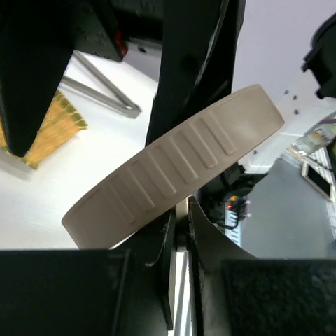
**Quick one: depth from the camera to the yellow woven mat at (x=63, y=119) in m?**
0.472 m.

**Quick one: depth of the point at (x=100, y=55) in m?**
0.178 m.

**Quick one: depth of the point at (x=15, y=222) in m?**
0.379 m.

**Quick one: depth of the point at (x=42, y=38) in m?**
0.157 m.

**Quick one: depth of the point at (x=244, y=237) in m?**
0.602 m.

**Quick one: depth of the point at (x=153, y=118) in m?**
0.119 m.

